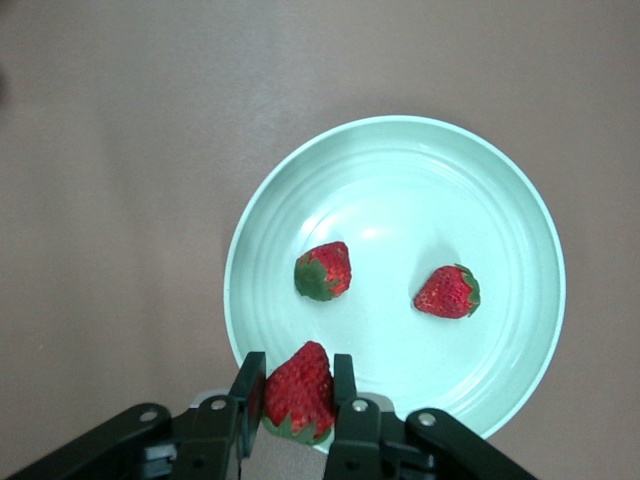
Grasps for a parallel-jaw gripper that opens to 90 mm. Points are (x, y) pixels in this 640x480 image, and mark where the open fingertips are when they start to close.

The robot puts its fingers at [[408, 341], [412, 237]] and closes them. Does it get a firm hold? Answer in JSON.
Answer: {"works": false, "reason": "slips"}

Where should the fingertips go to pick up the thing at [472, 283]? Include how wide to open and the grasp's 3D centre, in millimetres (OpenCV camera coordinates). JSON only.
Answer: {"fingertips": [[428, 332], [454, 245]], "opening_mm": 55, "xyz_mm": [72, 27, 236]}

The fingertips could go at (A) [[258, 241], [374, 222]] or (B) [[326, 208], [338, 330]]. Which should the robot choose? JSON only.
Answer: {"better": "B", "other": "slips"}

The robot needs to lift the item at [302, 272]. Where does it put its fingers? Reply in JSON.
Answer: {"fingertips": [[263, 279], [379, 263]]}

